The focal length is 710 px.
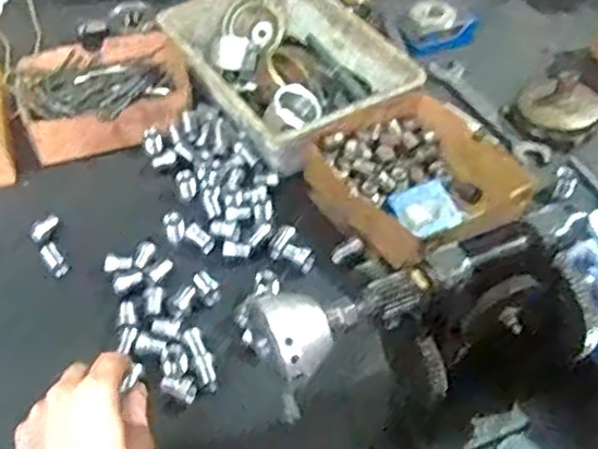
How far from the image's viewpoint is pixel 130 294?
57.5 cm

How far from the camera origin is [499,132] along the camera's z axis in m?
0.738

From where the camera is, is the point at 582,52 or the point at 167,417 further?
the point at 582,52

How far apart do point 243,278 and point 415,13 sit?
422mm

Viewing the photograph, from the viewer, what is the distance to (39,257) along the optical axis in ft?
1.997

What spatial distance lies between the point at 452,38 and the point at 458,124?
18.1 cm

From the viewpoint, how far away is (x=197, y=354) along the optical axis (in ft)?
1.753

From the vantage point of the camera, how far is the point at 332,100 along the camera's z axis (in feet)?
2.444

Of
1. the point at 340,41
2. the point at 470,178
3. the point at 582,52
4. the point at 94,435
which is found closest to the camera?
the point at 94,435

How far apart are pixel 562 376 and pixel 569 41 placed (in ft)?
1.558

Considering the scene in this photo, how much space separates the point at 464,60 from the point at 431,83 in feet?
0.186

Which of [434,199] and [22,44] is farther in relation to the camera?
[22,44]

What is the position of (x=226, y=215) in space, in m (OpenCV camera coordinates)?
(-0.067, -0.008, 0.642)

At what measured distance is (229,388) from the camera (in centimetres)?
52.2

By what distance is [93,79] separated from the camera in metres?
0.747

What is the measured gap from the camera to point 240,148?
0.707 meters

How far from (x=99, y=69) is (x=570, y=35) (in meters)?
0.540

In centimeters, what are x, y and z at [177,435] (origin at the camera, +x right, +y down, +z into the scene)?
(-8.7, 15.1, 49.6)

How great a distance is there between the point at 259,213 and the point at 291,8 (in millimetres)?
295

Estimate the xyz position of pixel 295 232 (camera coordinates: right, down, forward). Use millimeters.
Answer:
(-4, 7, 621)

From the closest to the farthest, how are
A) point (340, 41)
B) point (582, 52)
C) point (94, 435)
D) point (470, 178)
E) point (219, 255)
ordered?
1. point (94, 435)
2. point (219, 255)
3. point (470, 178)
4. point (340, 41)
5. point (582, 52)

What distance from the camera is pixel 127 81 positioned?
0.755 meters
